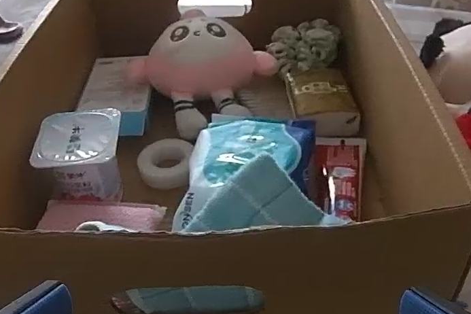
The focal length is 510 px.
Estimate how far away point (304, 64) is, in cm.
46.9
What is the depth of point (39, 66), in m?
0.369
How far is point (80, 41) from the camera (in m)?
0.466
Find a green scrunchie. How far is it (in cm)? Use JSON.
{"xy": [306, 47], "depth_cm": 47.2}
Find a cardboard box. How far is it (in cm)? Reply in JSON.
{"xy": [274, 285], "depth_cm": 23.0}
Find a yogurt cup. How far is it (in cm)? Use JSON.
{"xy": [81, 155], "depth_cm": 32.8}
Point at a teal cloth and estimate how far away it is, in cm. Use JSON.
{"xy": [258, 196], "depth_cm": 28.8}
